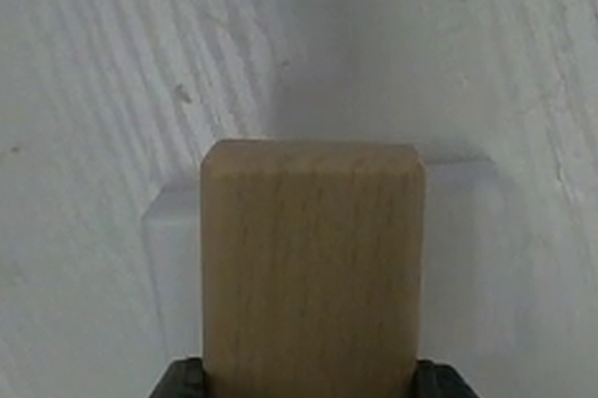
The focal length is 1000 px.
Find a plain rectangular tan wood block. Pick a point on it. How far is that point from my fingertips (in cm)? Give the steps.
Where the fingertips would meet: at (322, 361), depth ≈ 14.9 cm
Plain rectangular tan wood block: at (307, 224), depth ≈ 12.8 cm
Forward = object depth - fingertip depth = 12.8 - 14.9 = -2.1 cm
Right of the fingertips ≈ -0.2 cm
Down from the fingertips ≈ -2.0 cm
Straight-line distance = √(forward² + right² + down²) = √((-2.1)² + (-0.2)² + (-2.0)²) = 2.9 cm
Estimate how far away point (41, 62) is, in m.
0.165
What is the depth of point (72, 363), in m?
0.182
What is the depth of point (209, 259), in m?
0.131
